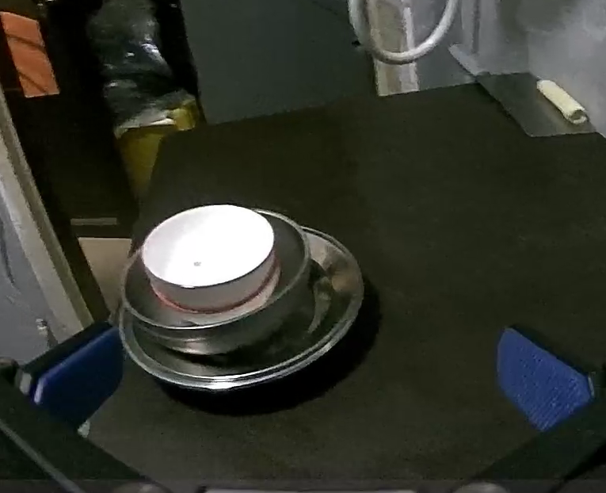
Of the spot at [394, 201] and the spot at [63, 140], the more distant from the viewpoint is the spot at [63, 140].
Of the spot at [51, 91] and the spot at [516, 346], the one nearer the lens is the spot at [516, 346].
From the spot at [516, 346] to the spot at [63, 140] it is 183.2cm.
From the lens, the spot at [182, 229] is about 38.7cm away.
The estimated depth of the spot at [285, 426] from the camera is 33.7cm.
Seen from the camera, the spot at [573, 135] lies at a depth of 56.0cm.
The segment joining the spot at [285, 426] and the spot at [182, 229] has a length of 14.5cm.
